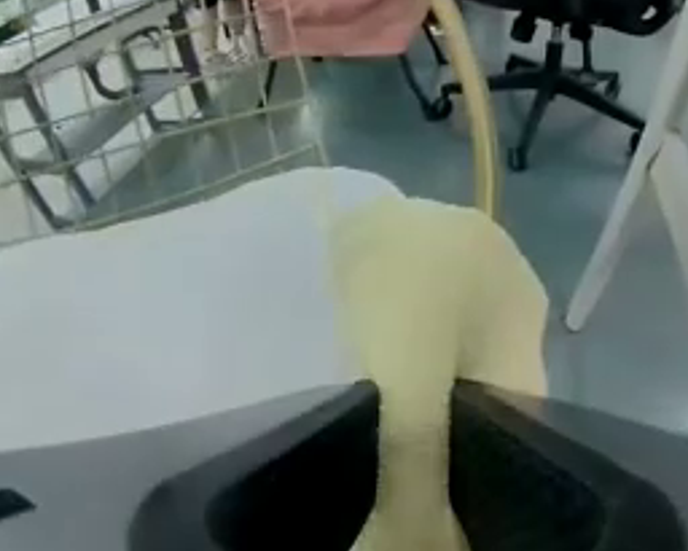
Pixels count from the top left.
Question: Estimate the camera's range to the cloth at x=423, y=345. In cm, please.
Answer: Around 11.2 centimeters

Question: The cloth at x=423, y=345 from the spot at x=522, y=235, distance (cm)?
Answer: Around 80.6 centimeters

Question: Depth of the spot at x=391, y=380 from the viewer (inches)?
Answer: Around 4.4 inches

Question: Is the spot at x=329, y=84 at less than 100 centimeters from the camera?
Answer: Nope

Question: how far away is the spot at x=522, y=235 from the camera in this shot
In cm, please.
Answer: Around 82.3 centimeters

